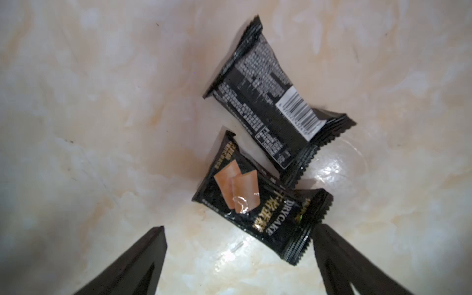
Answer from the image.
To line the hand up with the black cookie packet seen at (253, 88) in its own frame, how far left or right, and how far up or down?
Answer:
Right by 0.009 metres / up by 0.072 metres
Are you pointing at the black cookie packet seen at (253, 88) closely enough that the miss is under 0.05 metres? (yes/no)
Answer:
No
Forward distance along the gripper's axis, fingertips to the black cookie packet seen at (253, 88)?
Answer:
0.041 metres
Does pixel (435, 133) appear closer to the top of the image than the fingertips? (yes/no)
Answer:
Yes
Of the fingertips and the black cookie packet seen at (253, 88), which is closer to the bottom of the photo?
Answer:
The fingertips
